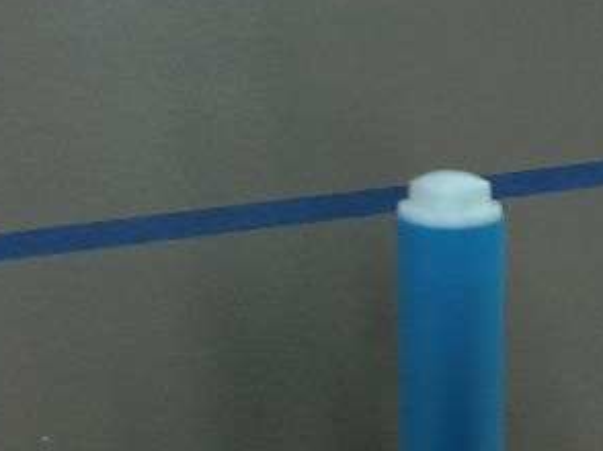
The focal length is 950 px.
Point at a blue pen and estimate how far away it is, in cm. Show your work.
Pixel: (450, 218)
Edge pixels: (400, 384), (501, 384)
Apparent size = 501 - 400 = 101 px
Real size ≈ 2.1 cm
Depth = focal length * real size / apparent size = 950 * 2.1 / 101 = 19.8 cm
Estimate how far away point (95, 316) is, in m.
0.315
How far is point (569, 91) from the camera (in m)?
0.372
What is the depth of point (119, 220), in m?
0.332
